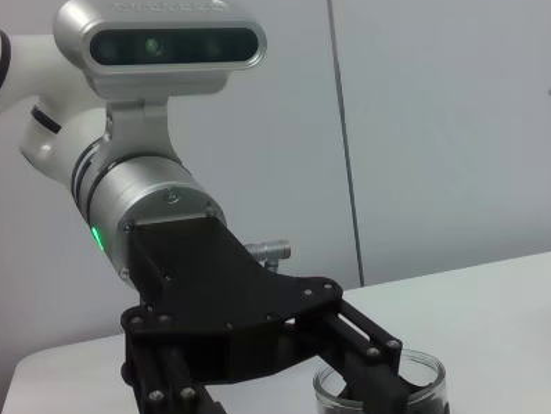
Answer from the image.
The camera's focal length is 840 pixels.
Prompt: the depth at the spot at pixel x=107, y=273 (cm)? No need to be exact. Leave out the unit.
Response: 76

Prompt: Report the depth value at the spot at pixel x=110, y=327. (Unit: cm) No need to be exact. Leave out the unit.
Response: 77

Prompt: How far would I have to move to get from the spot at pixel x=107, y=273 to the spot at pixel x=345, y=270 in a straight line (cm)? No need to be exact. Leave out the unit.
Response: 23

Prompt: distance camera the spot at pixel x=247, y=211
(Unit: cm) No need to be exact. Leave out the unit.
Response: 79

Prompt: Looking at this photo, what's the depth of the spot at pixel x=368, y=213 (cm)? No need to be exact. Leave out the unit.
Response: 82

Prompt: Compute the depth of the spot at pixel x=366, y=223 in camera coordinates. (Unit: cm) No need to be exact. Leave out the unit.
Response: 82

Prompt: Q: distance between the spot at pixel x=110, y=327 and the spot at pixel x=368, y=213 (cm)? No need to be exact. Leave out the unit.
Response: 27

Prompt: Taking depth into account, what's the distance between the spot at pixel x=247, y=211 and the spot at pixel x=366, y=223 (cm)? No need to be exact. Leave out the unit.
Response: 12

